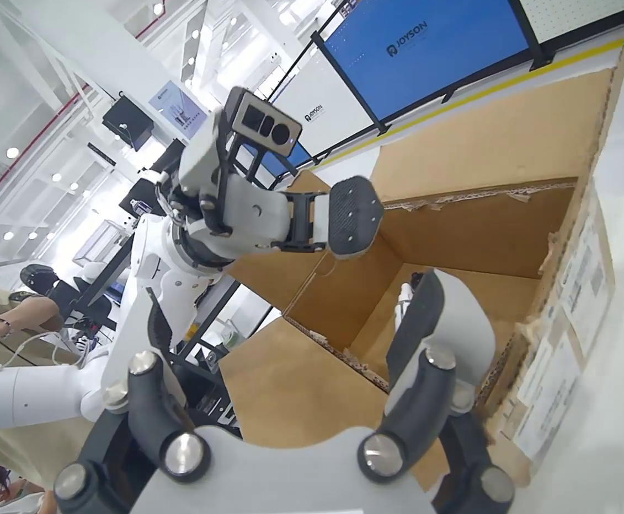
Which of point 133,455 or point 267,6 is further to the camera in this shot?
point 267,6

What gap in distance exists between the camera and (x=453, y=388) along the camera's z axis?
0.071m

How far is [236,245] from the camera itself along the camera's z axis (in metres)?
0.207

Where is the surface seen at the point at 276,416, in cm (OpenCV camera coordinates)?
(-3.4, 15.4, 25.3)

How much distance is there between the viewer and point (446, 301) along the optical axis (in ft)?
0.277

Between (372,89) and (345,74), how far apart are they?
1.017 ft

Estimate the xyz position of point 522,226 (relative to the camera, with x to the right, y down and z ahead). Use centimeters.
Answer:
(22.1, -3.1, 28.1)

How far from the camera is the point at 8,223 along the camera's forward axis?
391.1cm

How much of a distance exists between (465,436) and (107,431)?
98 millimetres

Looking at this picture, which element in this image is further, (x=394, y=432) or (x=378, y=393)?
(x=378, y=393)

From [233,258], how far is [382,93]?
2870mm

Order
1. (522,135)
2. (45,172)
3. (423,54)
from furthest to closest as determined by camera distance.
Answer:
(45,172) > (423,54) > (522,135)

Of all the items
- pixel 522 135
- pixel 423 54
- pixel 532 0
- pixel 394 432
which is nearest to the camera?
pixel 394 432

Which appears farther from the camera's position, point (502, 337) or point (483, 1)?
point (483, 1)

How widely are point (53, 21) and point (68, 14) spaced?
190 mm

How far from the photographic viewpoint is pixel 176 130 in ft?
11.028

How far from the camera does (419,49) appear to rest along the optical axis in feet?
6.661

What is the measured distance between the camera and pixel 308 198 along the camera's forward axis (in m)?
0.209

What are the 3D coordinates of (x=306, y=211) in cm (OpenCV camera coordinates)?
(-0.4, -3.3, 20.8)

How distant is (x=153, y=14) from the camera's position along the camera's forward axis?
3895 mm

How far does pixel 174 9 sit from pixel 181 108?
231.0 cm

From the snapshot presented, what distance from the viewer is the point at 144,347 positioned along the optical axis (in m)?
0.081

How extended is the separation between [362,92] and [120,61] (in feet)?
9.682
